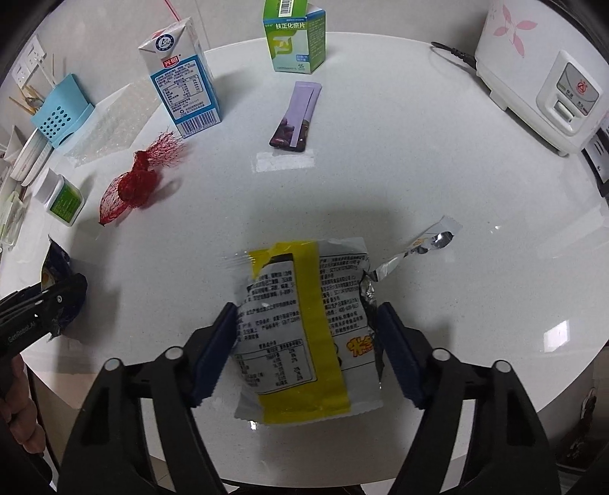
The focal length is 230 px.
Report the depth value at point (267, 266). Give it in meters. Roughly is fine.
0.11 m

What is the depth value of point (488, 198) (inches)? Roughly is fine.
6 in

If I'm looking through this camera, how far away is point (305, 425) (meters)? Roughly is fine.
0.10 m

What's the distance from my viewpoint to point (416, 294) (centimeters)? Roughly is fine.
12 cm

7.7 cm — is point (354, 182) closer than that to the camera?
no

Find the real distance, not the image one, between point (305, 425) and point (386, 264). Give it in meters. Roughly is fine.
0.10 m

